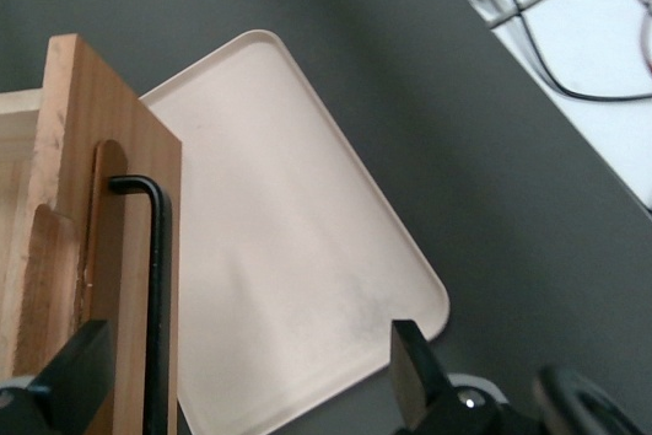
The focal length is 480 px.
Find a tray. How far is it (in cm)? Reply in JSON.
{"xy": [295, 277], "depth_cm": 47.3}
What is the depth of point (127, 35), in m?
0.610
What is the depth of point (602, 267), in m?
0.418
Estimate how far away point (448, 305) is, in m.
0.435
